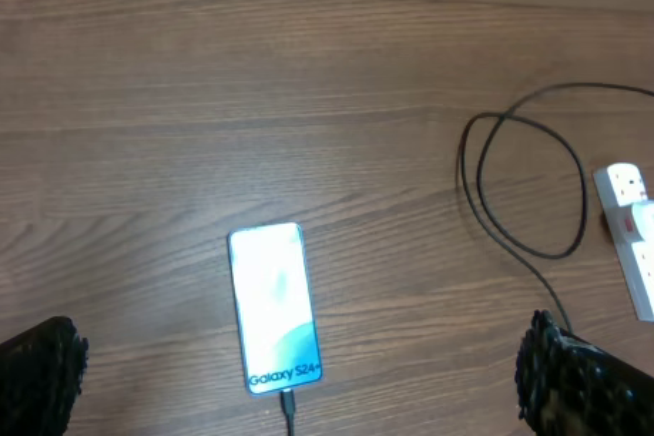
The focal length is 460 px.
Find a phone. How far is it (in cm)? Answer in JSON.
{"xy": [279, 341], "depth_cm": 45.8}
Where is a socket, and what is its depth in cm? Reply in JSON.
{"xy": [646, 265], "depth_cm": 60.1}
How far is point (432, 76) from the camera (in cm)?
60.7
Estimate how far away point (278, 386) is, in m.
0.446
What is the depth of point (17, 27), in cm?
46.6
